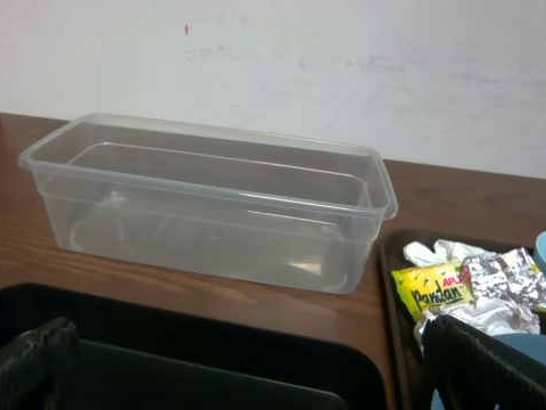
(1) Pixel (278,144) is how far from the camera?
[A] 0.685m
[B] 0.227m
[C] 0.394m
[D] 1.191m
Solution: C
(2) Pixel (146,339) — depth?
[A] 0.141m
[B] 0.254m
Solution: B
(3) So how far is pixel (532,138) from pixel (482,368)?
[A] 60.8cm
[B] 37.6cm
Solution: A
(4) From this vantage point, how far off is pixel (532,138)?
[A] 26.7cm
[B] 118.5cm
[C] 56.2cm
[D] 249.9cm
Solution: C
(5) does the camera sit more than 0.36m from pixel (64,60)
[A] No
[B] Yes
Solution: B
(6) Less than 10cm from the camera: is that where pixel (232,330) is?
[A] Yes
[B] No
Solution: B
